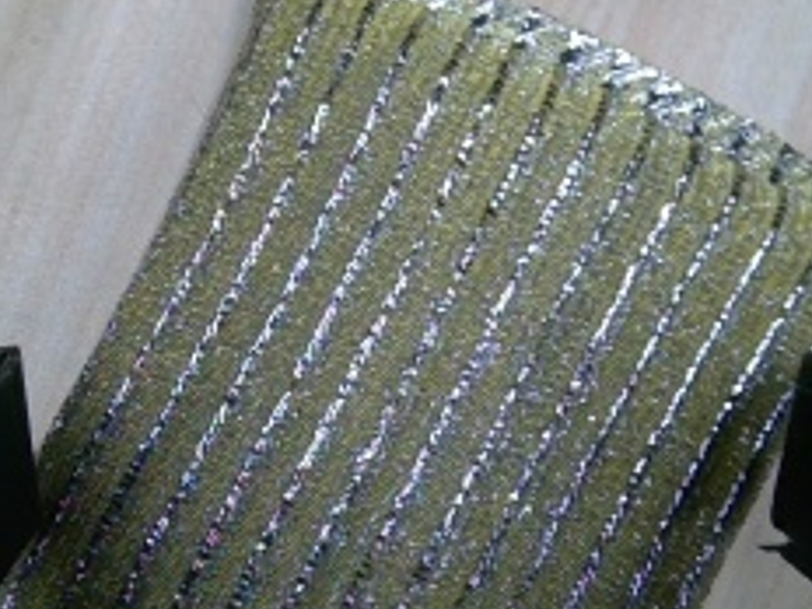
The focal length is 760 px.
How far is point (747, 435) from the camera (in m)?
0.10
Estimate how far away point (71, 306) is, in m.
0.12
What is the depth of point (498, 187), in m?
0.11
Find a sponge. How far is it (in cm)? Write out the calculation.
Pixel: (435, 425)
Edge pixels: (107, 329), (696, 597)
Size in pixels = √((696 − 107)² + (597 − 329)²) = 647 px
Real size ≈ 9.2 cm
Depth = focal length × real size ÷ size in pixels = 760 × 9.2 ÷ 647 = 10.8 cm
